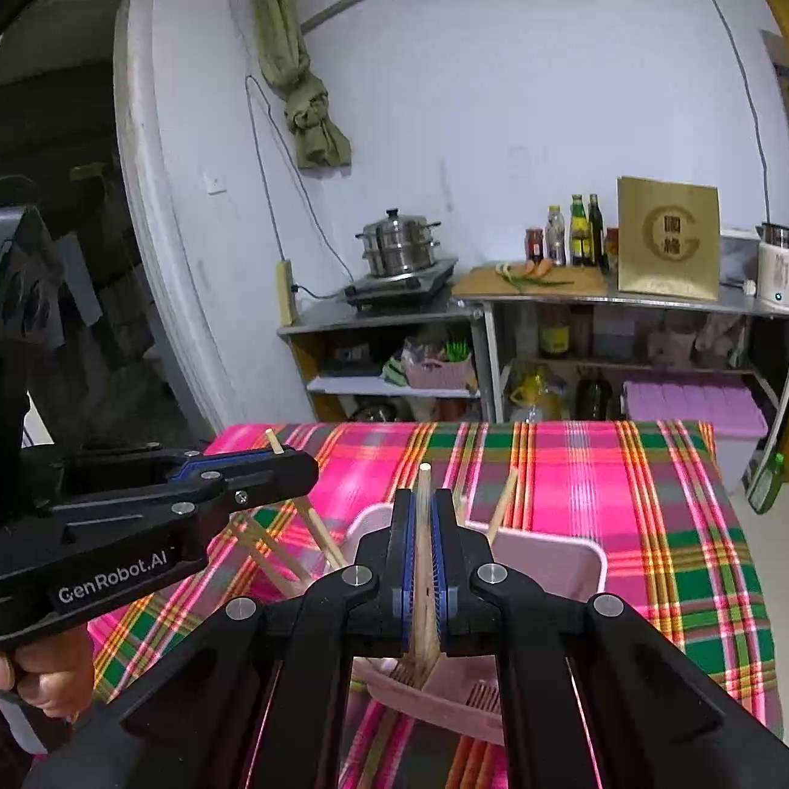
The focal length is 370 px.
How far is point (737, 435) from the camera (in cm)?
85.7
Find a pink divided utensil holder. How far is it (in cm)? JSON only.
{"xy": [564, 565], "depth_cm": 18.4}
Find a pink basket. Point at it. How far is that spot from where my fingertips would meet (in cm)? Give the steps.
Where the fingertips would meet: pixel (422, 510), depth: about 12.9 cm
Pink basket: pixel (433, 374), depth: about 117.7 cm
Ahead = object depth - fingertip depth = 117.7 - 12.9 = 104.8 cm
Right of the fingertips: about 4.3 cm
Down from the fingertips: about -14.1 cm
Straight-line distance = sqrt(ahead^2 + right^2 + down^2) = sqrt(104.8^2 + 4.3^2 + (-14.1)^2) = 105.8 cm
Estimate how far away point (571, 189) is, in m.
1.087
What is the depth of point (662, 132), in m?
0.822
